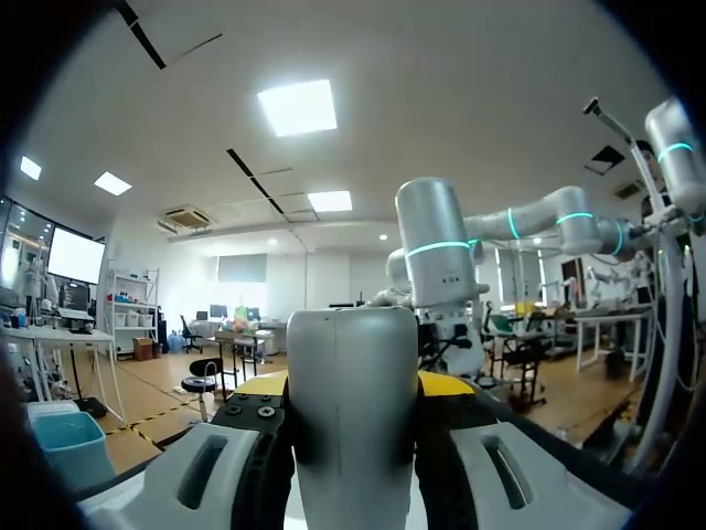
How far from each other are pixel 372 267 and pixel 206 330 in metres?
4.14

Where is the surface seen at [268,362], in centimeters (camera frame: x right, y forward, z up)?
(-177.0, 412.6, -176.1)

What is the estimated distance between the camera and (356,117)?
1.75 metres

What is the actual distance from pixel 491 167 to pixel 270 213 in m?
3.42

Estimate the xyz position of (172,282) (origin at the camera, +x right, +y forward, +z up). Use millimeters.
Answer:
(-4149, 4001, -196)

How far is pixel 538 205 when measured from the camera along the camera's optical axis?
1.640 ft

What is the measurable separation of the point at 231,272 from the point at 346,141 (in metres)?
4.22

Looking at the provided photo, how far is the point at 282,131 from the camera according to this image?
5.821 feet

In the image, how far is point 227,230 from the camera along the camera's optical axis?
4035mm

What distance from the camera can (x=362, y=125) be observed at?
186.0 cm

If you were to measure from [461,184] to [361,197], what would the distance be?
1.46m

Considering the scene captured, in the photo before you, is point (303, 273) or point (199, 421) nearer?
point (199, 421)

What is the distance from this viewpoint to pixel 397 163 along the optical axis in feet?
8.13

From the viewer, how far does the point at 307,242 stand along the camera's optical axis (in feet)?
15.95

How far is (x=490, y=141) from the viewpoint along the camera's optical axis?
1898 mm

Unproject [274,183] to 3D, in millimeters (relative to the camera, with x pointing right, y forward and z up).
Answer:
(-1107, 2767, 1174)

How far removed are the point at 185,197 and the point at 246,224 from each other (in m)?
1.45

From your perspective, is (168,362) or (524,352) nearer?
(524,352)

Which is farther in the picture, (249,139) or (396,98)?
(249,139)

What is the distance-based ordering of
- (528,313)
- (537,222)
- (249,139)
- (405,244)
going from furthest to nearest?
(528,313), (249,139), (537,222), (405,244)

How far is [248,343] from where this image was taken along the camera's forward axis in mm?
1852

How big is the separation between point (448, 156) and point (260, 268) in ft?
14.32

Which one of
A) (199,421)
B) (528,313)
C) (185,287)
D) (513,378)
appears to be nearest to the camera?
(199,421)
